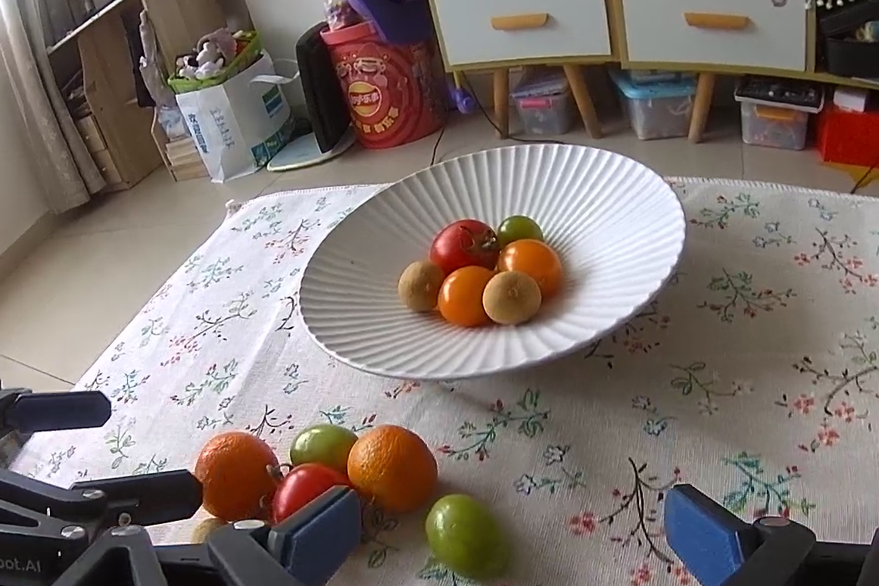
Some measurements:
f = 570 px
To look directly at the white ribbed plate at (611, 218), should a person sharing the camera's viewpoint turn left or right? Right
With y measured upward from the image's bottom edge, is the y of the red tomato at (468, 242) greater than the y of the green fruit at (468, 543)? Yes
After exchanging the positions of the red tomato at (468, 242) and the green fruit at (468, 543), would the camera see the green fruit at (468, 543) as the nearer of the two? No
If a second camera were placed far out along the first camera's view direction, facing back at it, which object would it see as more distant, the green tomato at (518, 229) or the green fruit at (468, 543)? The green fruit
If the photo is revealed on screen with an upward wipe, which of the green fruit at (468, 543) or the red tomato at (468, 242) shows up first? The green fruit
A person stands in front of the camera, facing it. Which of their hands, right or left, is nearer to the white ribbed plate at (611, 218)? Left
